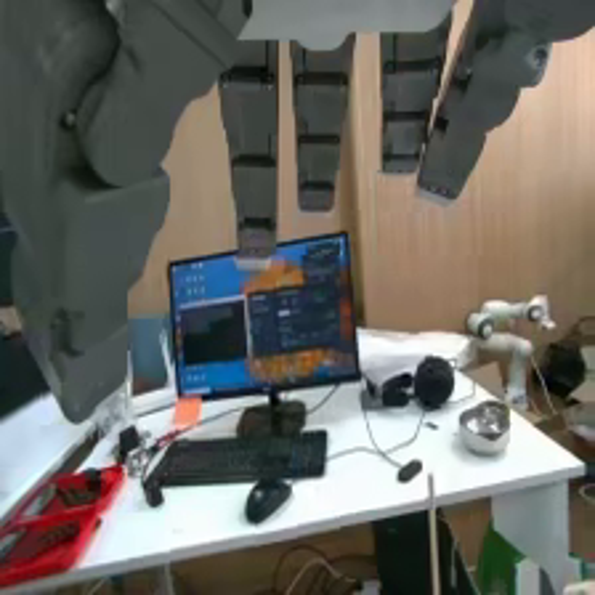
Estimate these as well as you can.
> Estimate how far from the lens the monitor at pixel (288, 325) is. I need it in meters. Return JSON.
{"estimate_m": 1.045}
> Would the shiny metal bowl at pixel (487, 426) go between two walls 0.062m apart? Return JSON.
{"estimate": false}
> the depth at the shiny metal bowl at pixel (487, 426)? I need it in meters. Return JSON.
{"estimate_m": 0.803}
